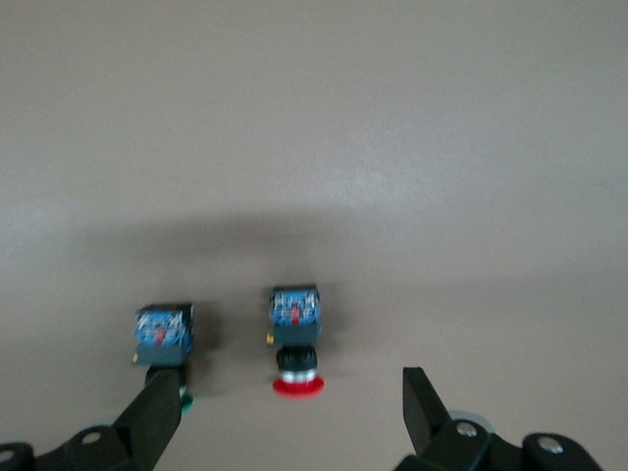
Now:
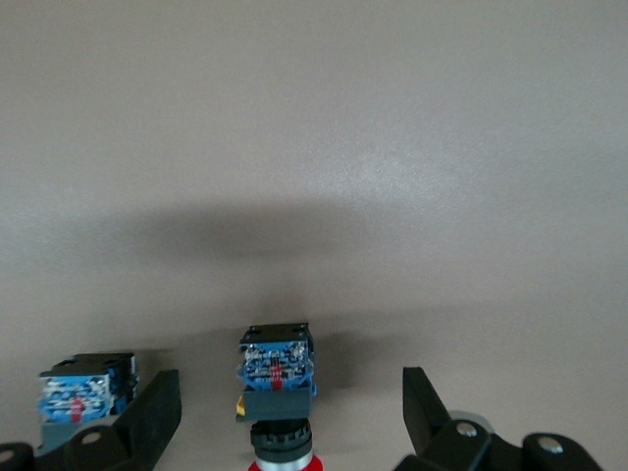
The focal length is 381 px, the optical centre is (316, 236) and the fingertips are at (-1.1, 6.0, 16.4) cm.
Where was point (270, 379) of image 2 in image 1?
[291, 318]
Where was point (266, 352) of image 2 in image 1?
[288, 300]
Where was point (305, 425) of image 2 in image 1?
[313, 351]
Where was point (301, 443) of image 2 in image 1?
[310, 362]
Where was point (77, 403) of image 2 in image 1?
[159, 333]
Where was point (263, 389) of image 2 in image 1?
[286, 325]
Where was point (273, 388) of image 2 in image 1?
[292, 324]
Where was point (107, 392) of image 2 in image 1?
[180, 326]
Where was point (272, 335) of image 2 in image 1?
[292, 289]
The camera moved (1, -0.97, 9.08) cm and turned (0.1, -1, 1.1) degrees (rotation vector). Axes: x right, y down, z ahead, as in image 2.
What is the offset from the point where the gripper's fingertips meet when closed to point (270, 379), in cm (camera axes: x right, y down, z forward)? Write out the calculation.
Same point in image 1: (291, 318)
Lens distortion: small
Without the rotation = (291, 318) rotated by (-0.1, 1, -1.1) degrees = (299, 319)
Shift in y = 319 - 379 = -60 px
Pixels from centre = 319 - 236 = 83 px
Depth = (focal length × move down - pixels from centre × move ahead) / shift = (381 × (-0.97) - 83 × 9.08) / (-60) = (-369.57 - 753.64) / (-60) = -1123.21 / (-60) = 18.7 cm
Right of the camera = (x - centre x) × depth / focal length = (270 - 316) × 18.7 / 381 = -2.3 cm
Down from the camera = (y - centre y) × depth / focal length = (379 - 236) × 18.7 / 381 = 7.0 cm
From the fingertips = (right, down, depth) - fingertips = (-2.3, 7.0, 18.7) - (-1.1, 6.0, 16.4) = (-1.2, 1.0, 2.3) cm
Between the fingers? no
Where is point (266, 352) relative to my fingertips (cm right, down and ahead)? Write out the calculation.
Same point in image 1: (288, 300)
Lens distortion: small
Without the rotation = (288, 300) rotated by (-0.1, 1, -1.1) degrees = (296, 301)
Shift in y = 301 - 352 = -51 px
Pixels from centre = 301 - 236 = 65 px
Depth = (focal length × move down - pixels from centre × move ahead) / shift = (381 × (-0.97) - 65 × 9.08) / (-51) = (-369.57 - 590.2) / (-51) = -959.77 / (-51) = 18.8 cm
Right of the camera = (x - centre x) × depth / focal length = (266 - 316) × 18.8 / 381 = -2.5 cm
Down from the camera = (y - centre y) × depth / focal length = (352 - 236) × 18.8 / 381 = 5.7 cm
From the fingertips = (right, down, depth) - fingertips = (-2.5, 5.7, 18.8) - (-1.1, 6.0, 16.4) = (-1.4, -0.3, 2.4) cm
Between the fingers? no
